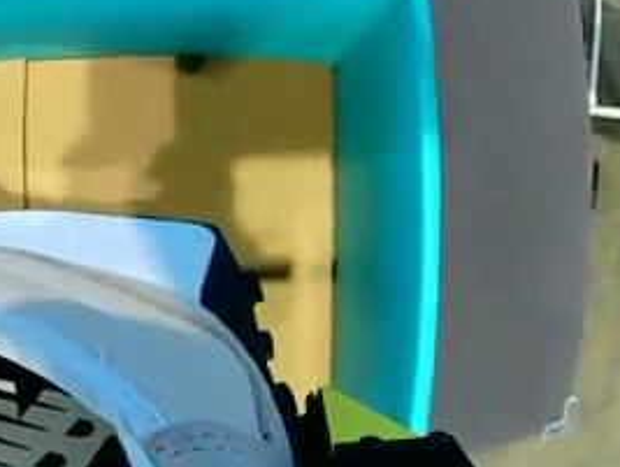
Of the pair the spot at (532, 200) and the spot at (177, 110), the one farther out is the spot at (532, 200).
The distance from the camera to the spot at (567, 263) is 39.0 cm.
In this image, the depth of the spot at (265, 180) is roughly 32.2 cm.
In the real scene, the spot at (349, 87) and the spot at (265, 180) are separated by 8.2 cm, point to point.
